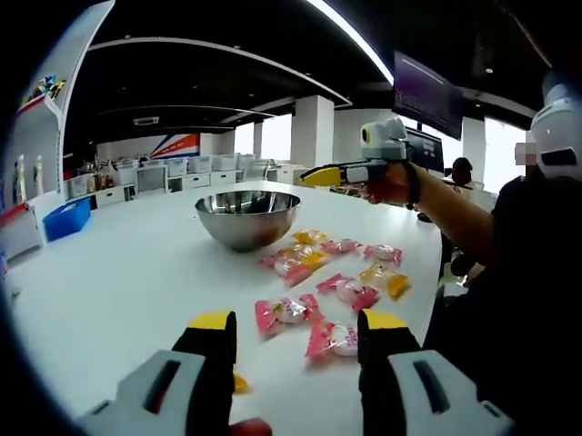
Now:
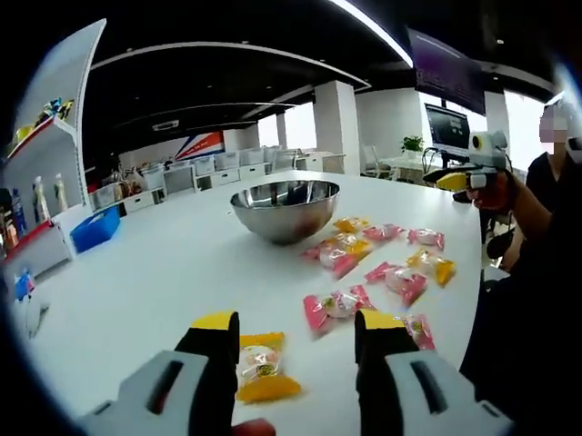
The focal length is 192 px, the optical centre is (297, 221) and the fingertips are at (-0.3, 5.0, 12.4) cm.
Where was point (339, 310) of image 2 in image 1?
[287, 315]
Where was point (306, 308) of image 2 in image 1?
[256, 312]
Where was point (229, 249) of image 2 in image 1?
[191, 252]
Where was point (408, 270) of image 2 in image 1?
[360, 282]
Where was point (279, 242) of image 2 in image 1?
[238, 248]
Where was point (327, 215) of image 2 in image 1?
[286, 226]
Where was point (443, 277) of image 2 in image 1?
[395, 291]
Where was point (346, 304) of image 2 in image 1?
[294, 310]
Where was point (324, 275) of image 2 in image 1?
[277, 283]
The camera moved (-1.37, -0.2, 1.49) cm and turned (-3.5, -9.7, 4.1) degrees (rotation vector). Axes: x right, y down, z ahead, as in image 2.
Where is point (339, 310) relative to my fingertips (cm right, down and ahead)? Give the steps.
In image 1: (287, 315)
Lens distortion: too large to triangulate
Estimated depth ≈ 17.5 cm
Right of the camera ≈ 4.2 cm
Down from the camera ≈ 8.9 cm
Offset = (right, down, depth) - fingertips = (4.2, 8.9, 17.5) - (-0.3, 5.0, 12.4) = (4.5, 3.9, 5.1) cm
If I closed now, would that point be between the fingertips? no
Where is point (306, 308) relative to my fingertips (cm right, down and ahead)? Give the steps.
In image 1: (256, 312)
Lens distortion: too large to triangulate
Estimated depth ≈ 19.1 cm
Right of the camera ≈ 0.9 cm
Down from the camera ≈ 9.3 cm
Offset = (right, down, depth) - fingertips = (0.9, 9.3, 19.1) - (-0.3, 5.0, 12.4) = (1.2, 4.3, 6.7) cm
If I closed now, would that point be between the fingertips? no
